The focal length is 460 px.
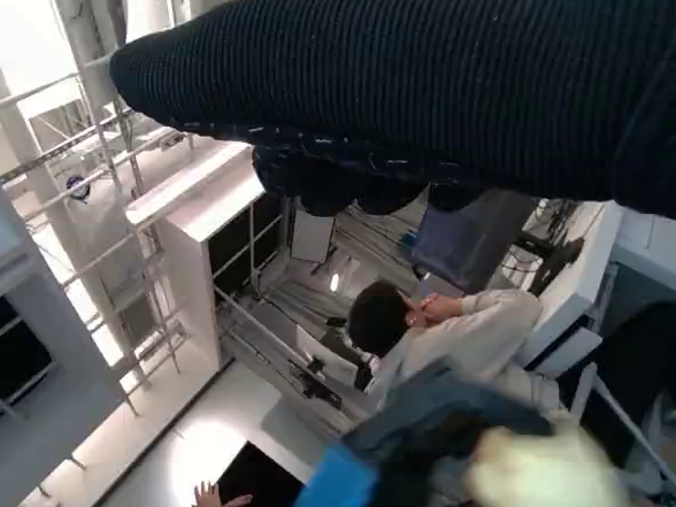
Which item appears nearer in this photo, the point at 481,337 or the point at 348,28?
the point at 348,28

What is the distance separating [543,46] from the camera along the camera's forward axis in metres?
0.078

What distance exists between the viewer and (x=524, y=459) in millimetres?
236

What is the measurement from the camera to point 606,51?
74 mm

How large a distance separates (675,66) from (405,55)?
0.043 m

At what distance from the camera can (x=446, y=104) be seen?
8.8 cm

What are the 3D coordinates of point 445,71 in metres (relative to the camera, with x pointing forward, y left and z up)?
(0.086, -0.020, 0.033)

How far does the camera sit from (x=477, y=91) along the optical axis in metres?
0.085

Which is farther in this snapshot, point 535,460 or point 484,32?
point 535,460

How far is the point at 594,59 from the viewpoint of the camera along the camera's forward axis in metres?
0.075

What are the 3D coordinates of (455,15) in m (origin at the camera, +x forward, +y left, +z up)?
(0.084, -0.021, 0.043)

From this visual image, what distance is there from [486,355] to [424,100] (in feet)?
3.778

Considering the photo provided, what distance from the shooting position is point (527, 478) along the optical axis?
23.3 cm

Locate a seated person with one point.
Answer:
(443, 329)

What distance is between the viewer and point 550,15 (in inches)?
3.05
